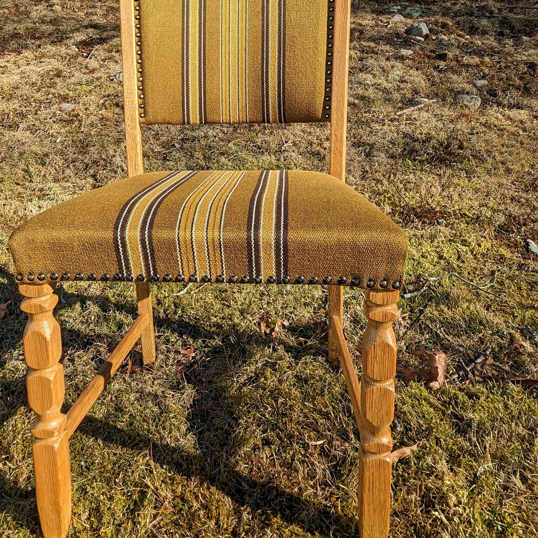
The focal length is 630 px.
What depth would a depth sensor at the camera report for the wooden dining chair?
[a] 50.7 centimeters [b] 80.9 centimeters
[b]

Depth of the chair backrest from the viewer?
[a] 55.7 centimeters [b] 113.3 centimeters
[b]

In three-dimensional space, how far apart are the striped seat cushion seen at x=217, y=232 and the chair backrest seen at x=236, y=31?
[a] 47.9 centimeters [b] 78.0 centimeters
[a]

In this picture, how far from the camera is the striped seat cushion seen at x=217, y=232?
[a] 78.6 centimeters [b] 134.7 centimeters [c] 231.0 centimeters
[a]

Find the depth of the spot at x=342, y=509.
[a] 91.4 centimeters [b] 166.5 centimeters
[a]

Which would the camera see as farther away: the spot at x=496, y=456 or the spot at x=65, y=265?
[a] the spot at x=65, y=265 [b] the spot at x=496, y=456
[b]

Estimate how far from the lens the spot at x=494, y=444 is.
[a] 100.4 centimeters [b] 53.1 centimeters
[a]

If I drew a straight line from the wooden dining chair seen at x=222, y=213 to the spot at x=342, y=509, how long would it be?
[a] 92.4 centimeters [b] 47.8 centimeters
[b]

